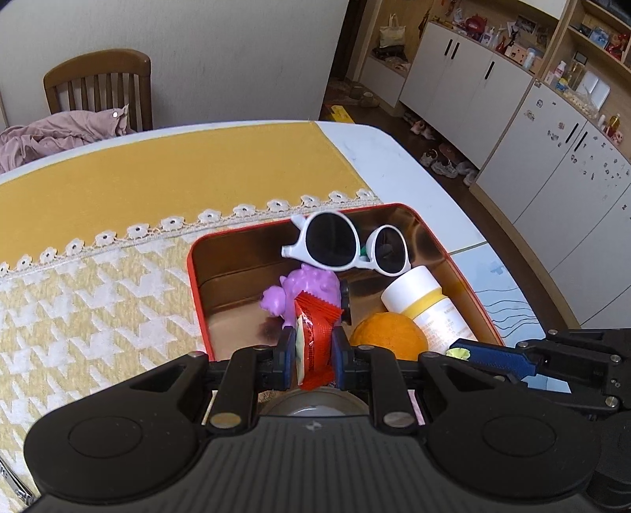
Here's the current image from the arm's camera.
**Question:** If the robot was trying to centre the white lid seen at (417, 282), did its aim overshoot to the left?
**Answer:** Yes

**Question:** If the red snack packet seen at (316, 316) and the white lid seen at (417, 282) traded places, would the white lid seen at (417, 282) then be on the right or left of the red snack packet seen at (316, 316) in the photo?
**Answer:** Left

